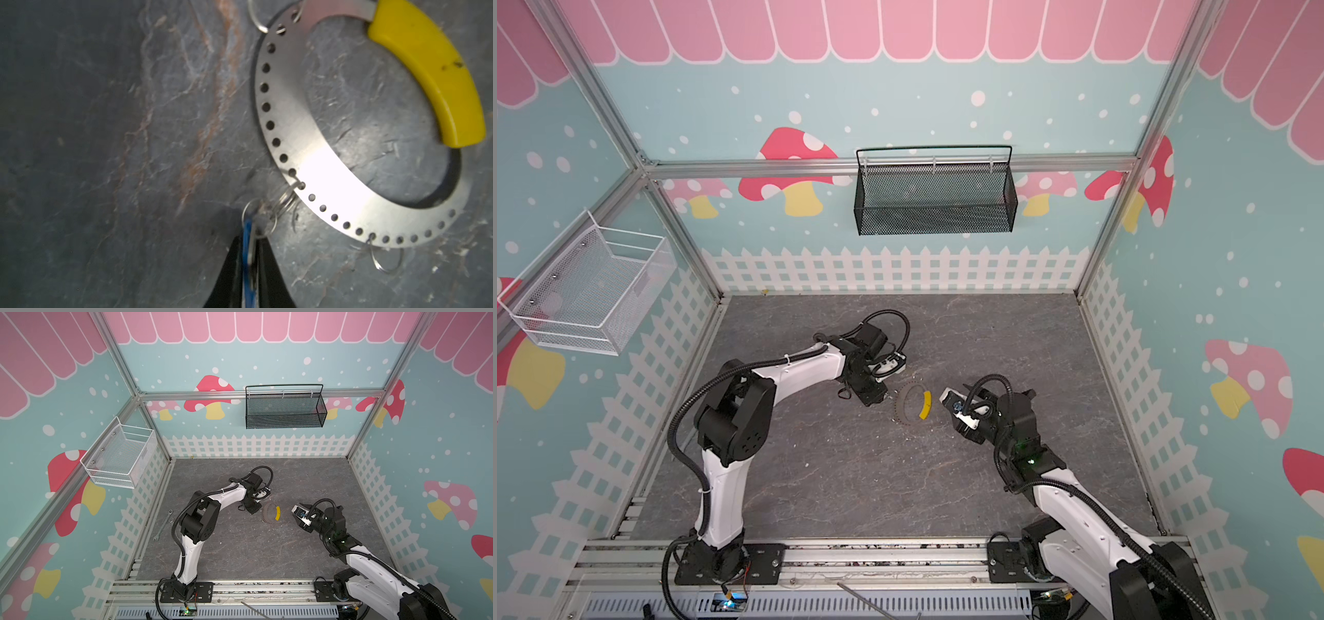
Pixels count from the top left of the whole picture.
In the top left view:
(1) Does the robot need to move its hand up or down, as its camera sees things, to point at the yellow segment at pixel x=426, y=69?
Solution: up
(2) How far do I shift left or right to line up with the yellow segment at pixel x=426, y=69? A rough figure will do.
Solution: 84 mm to the right
(3) Report the horizontal and vertical correction that brings the gripper in line with the blue-headed key at pixel x=247, y=230. A rough figure will do.
Solution: 1 mm to the left, then 10 mm up
(4) remaining gripper advance to the yellow segment at pixel x=426, y=69? A rough figure will do.
Solution: roughly 25 mm
